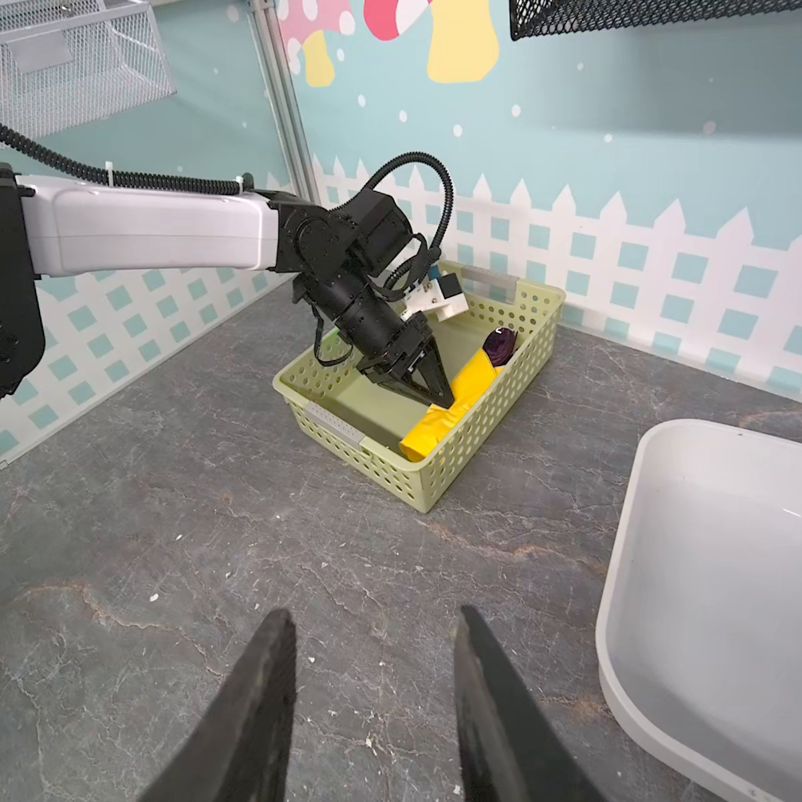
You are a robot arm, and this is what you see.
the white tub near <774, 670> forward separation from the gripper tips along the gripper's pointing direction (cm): 12.8
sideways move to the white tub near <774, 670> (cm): 28.0 to the right
